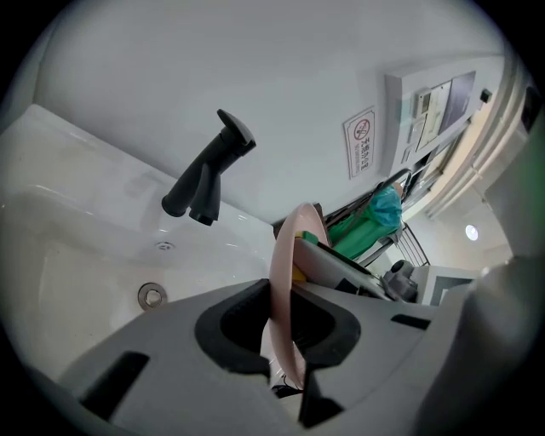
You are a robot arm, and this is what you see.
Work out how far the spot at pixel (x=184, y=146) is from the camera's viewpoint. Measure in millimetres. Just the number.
199

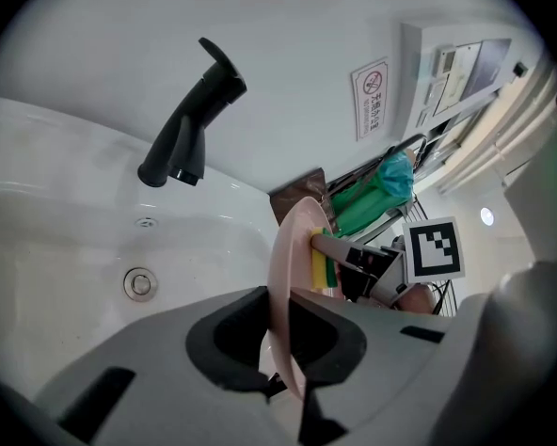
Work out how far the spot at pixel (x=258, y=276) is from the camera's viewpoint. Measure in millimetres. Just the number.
407

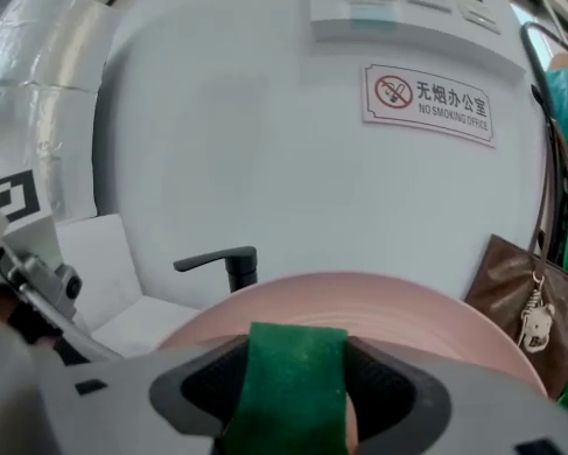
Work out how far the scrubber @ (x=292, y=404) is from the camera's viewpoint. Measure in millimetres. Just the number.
66

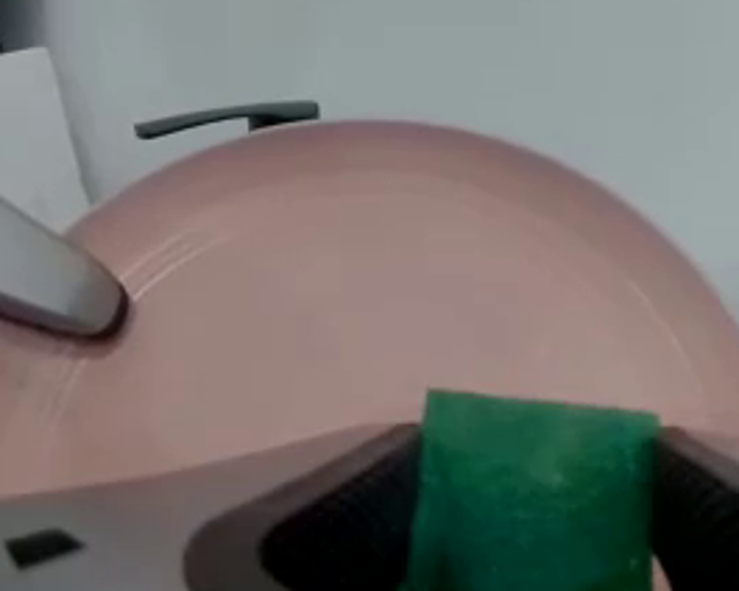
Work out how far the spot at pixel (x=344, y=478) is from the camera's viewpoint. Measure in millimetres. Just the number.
78

